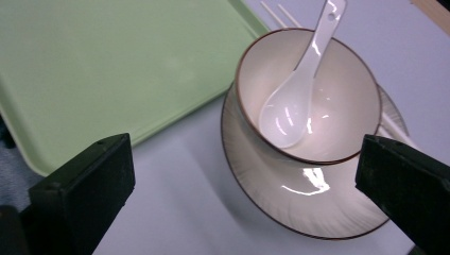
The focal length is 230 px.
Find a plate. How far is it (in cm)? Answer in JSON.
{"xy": [307, 194], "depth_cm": 20.1}
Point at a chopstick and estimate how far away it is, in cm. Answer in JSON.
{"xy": [390, 130], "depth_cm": 23.0}
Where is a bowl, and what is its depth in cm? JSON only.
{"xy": [346, 103], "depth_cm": 20.4}
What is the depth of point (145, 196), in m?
0.196
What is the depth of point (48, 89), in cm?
21.5
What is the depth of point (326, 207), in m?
0.200
